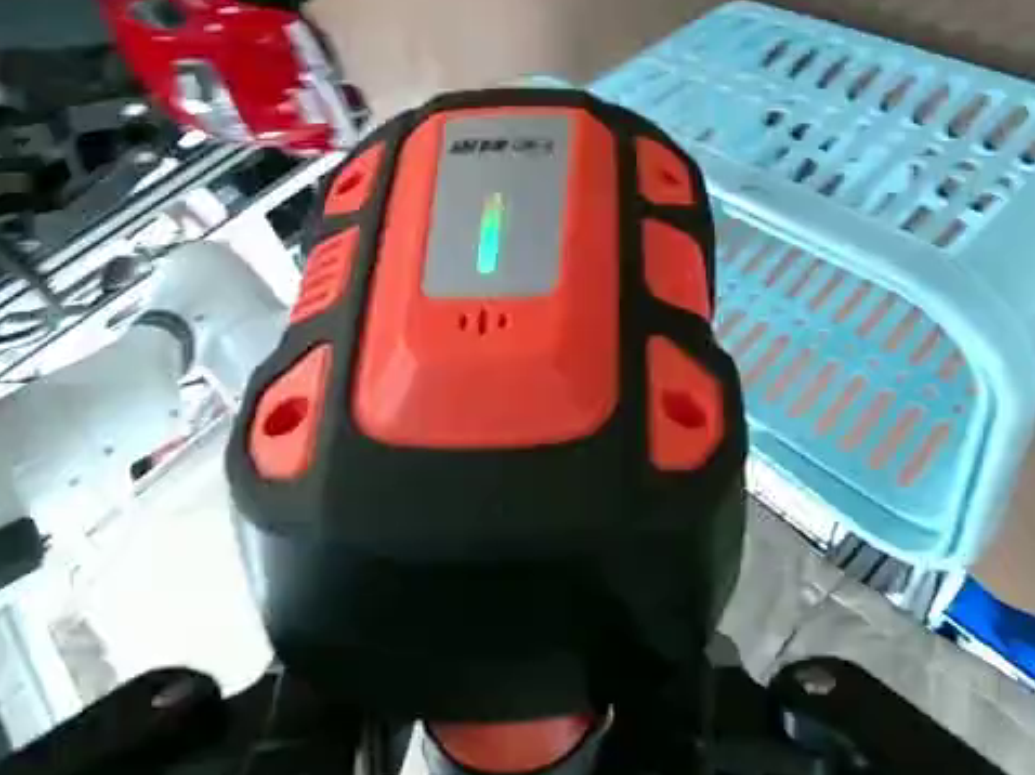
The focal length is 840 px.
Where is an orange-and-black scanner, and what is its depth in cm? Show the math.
Location: (488, 451)
Opposite edges: (235, 429), (737, 384)
Size in the image = sqrt((737 - 235)^2 + (429 - 384)^2) = 504 px
True size ≈ 6.5 cm
Depth = focal length * true size / size in the image = 840 * 6.5 / 504 = 10.8 cm
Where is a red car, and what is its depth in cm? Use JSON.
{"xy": [200, 3], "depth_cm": 18.5}
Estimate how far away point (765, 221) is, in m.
0.346
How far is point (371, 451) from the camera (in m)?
0.099
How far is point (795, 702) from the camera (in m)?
0.097
